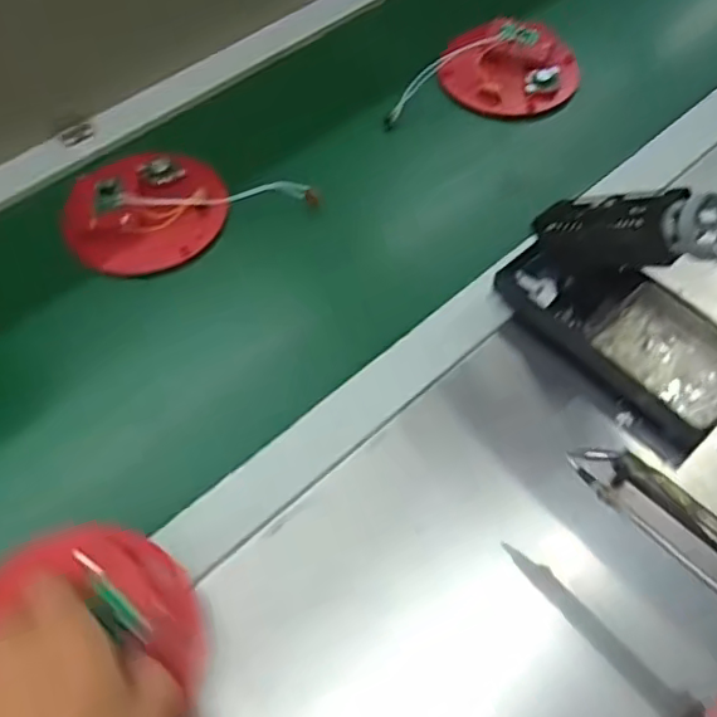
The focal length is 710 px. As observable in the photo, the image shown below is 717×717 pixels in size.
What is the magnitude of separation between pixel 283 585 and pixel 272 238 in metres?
0.371

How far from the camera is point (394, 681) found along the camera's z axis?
0.732m

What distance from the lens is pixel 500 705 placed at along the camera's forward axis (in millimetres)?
704

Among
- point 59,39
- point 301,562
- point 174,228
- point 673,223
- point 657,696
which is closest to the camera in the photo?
point 673,223

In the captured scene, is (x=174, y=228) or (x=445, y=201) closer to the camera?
(x=174, y=228)

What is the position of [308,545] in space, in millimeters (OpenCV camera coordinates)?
(-53, 199, 759)

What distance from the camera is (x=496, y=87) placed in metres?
0.625

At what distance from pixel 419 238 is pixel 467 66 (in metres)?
0.170

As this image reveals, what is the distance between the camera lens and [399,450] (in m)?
0.734

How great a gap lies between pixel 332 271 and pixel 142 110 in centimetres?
22.1

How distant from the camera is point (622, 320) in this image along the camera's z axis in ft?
1.567

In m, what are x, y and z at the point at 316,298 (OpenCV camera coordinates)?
(-0.037, -0.052, 0.623)

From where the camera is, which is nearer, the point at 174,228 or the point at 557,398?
the point at 557,398

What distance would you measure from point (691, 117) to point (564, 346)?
80.3 centimetres

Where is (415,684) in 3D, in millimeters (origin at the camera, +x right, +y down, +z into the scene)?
(58, 333, 727)

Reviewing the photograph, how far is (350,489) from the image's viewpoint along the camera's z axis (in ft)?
2.467

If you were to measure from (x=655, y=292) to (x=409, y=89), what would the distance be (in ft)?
0.931

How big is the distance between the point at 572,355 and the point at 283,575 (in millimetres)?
431

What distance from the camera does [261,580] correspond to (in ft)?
2.453

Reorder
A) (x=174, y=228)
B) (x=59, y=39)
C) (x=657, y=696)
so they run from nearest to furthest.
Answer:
(x=657, y=696), (x=174, y=228), (x=59, y=39)

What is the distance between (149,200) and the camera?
21.25 inches

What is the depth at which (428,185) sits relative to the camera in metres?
0.612
